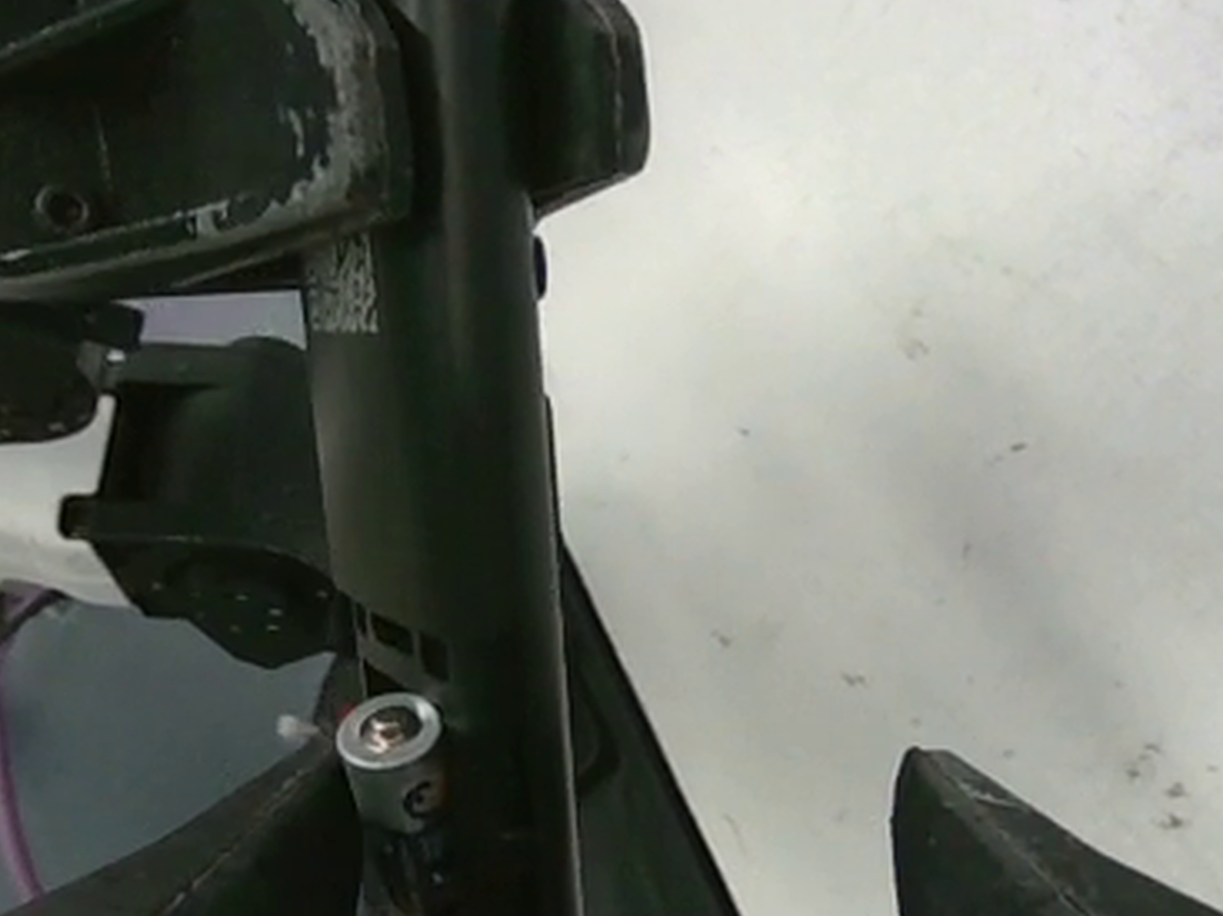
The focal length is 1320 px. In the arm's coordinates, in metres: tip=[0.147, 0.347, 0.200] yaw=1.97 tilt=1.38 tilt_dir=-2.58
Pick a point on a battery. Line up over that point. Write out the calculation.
Battery: at (394, 767)
Going straight down, the gripper lands at: (623, 776)
Error right in the picture ≈ 0.003 m
Error up in the picture ≈ -0.009 m
Picture right, in the arm's axes = (cos(yaw), sin(yaw)) = (cos(1.97), sin(1.97)) = (-0.389, 0.921)
Picture up, in the arm's axes = (-sin(yaw), cos(yaw)) = (-0.921, -0.389)
Move = error right × picture right + error up × picture up = 0.003 × (-0.389, 0.921) + (-0.009) × (-0.921, -0.389) = (0.007, 0.006) m
Target = tip + move = (0.147, 0.347) + (0.007, 0.006) = (0.154, 0.353) m
Length of the move = √(0.007² + 0.006²) = 0.009 m
Lined up before moving (within 0.02 m)? 0.009 < 0.02, so yes
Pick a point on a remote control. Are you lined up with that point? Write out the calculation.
Remote control: at (441, 318)
Going straight down, the gripper lands at: (623, 776)
Error right in the picture ≈ 0.024 m, ignoring height (the point only appears left of the landing spot because of the viewpoint)
Error up in the picture ≈ 0.021 m
Picture right, in the arm's axes = (cos(yaw), sin(yaw)) = (cos(1.97), sin(1.97)) = (-0.389, 0.921)
Picture up, in the arm's axes = (-sin(yaw), cos(yaw)) = (-0.921, -0.389)
Move = error right × picture right + error up × picture up = 0.024 × (-0.389, 0.921) + 0.021 × (-0.921, -0.389) = (-0.029, 0.014) m
Target = tip + move = (0.147, 0.347) + (-0.029, 0.014) = (0.118, 0.361) m
Length of the move = √((-0.029)² + 0.014²) = 0.032 m
Lined up (within 0.02 m)? 0.032 ≥ 0.02, so no
